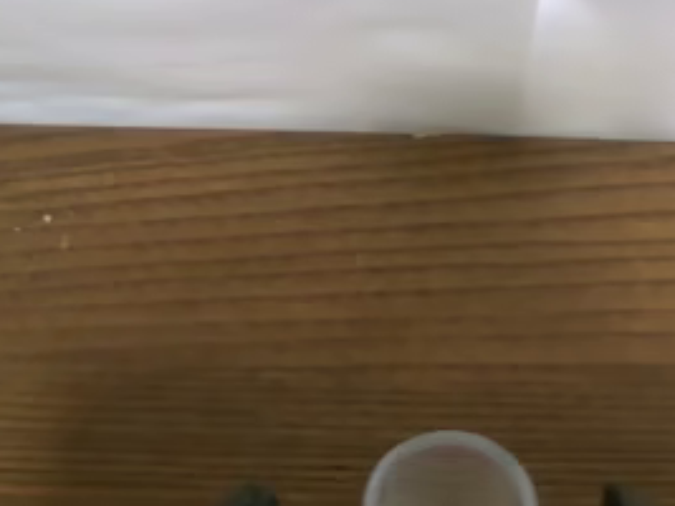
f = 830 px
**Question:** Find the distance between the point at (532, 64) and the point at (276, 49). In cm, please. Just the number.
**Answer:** 8

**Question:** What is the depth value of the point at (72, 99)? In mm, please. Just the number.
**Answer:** 287

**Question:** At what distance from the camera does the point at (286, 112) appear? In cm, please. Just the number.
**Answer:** 27

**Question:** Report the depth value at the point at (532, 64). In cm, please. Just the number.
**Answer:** 24

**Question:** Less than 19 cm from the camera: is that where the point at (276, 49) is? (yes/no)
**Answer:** No.

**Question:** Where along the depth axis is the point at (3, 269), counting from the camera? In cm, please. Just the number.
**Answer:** 26

